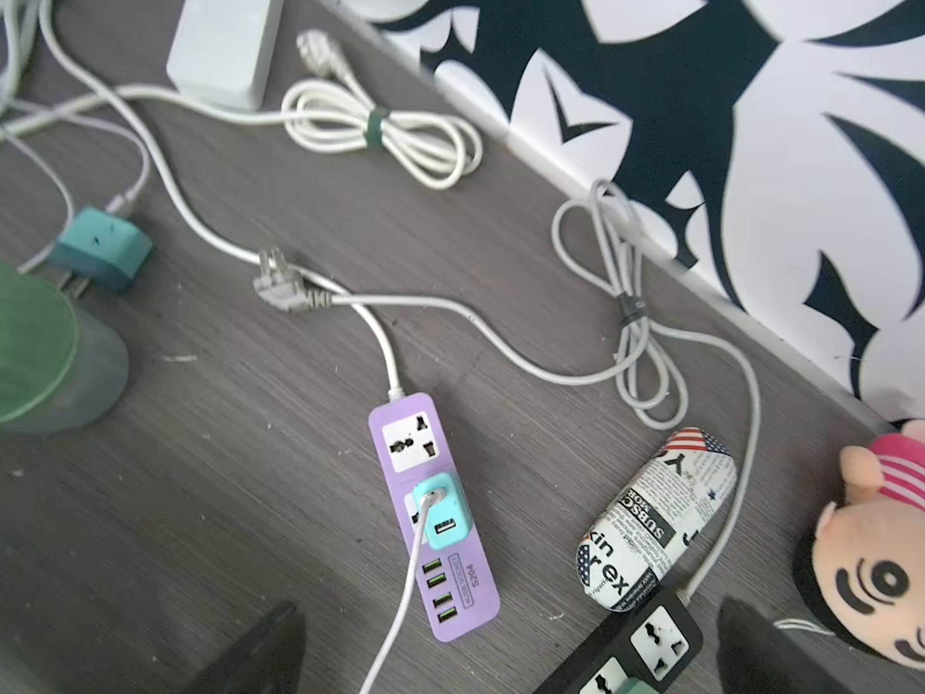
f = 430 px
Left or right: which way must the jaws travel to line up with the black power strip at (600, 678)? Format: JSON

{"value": "right"}

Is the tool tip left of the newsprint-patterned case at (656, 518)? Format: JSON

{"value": true}

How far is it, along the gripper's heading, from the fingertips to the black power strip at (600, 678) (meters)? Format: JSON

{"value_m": 0.118}

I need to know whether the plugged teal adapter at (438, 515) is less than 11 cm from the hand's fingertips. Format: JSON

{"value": false}

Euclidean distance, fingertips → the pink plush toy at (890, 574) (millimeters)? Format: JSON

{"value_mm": 343}

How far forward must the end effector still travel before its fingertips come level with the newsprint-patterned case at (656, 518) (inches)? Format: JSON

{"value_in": 7.2}

